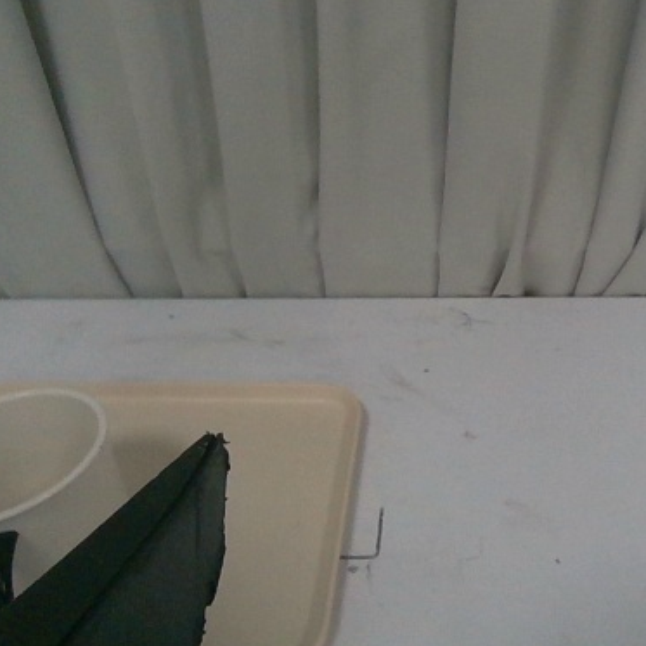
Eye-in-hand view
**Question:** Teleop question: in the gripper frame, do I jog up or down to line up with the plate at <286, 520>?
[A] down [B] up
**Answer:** A

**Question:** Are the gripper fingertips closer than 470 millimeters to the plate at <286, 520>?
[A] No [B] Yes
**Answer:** B

